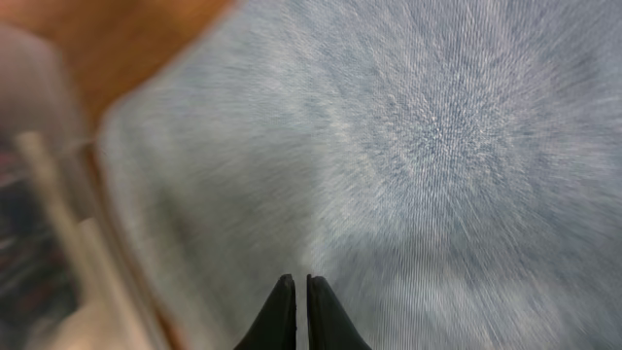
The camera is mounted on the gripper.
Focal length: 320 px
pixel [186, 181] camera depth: 16.0 cm
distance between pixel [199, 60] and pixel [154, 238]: 9.7 cm
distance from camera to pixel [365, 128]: 12.8 cm
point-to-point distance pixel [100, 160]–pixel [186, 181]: 5.8 cm
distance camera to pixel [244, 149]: 14.8 cm
